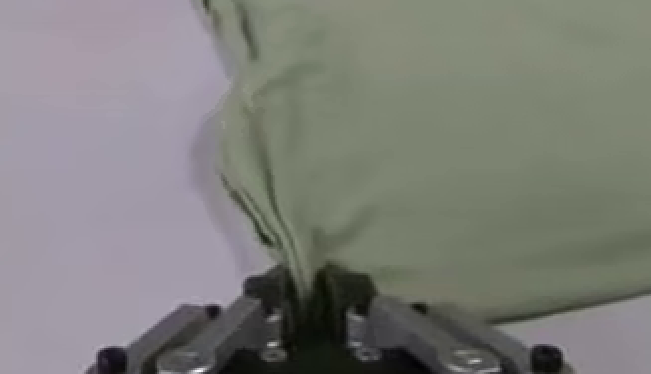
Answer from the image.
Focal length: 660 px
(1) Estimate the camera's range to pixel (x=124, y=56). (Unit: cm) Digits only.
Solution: 36.6
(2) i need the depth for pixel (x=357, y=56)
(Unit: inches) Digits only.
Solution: 13.9
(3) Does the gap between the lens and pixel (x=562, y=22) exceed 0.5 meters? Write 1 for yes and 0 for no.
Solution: 0
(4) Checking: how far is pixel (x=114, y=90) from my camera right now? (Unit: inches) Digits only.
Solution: 13.5
